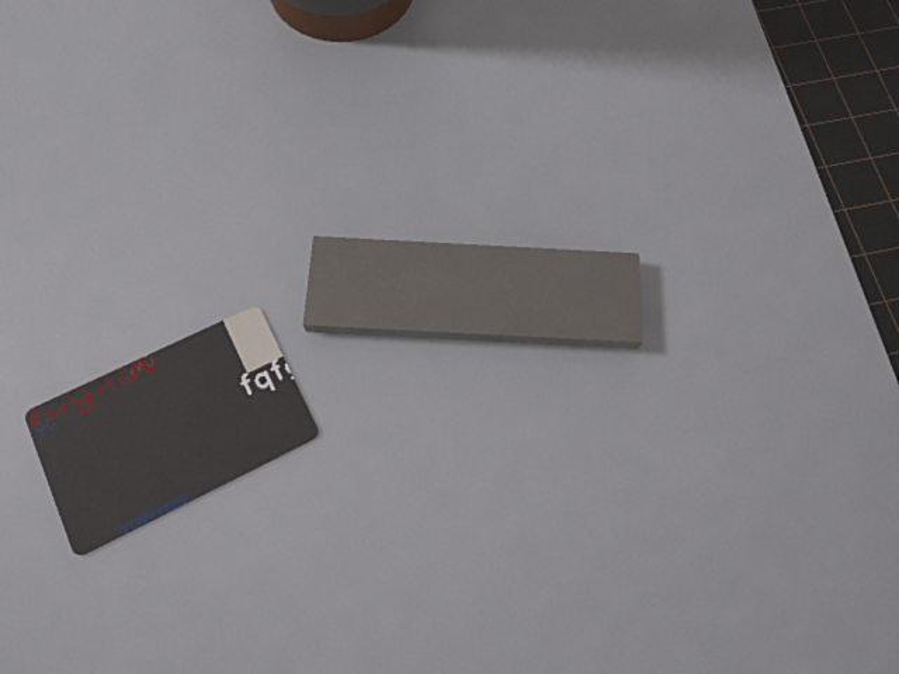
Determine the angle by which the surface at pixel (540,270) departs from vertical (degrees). ~90°
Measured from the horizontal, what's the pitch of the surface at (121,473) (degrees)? ~0°
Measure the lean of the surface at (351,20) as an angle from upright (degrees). ~1°
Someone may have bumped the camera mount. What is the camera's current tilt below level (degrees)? ~71°
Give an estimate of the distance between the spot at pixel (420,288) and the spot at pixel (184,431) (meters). ~0.094 m
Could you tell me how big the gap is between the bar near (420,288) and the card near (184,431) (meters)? ~0.011 m
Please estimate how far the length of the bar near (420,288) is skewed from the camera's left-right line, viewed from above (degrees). ~3°
